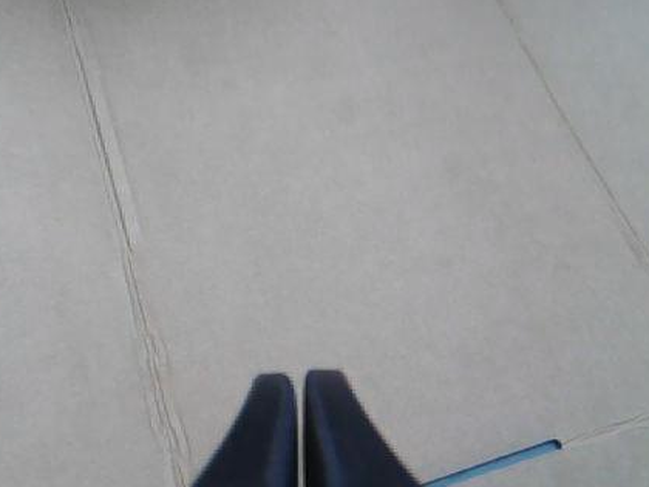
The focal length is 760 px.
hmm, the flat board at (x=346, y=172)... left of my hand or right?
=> right
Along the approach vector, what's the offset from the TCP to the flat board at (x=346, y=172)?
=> about 7.8 inches
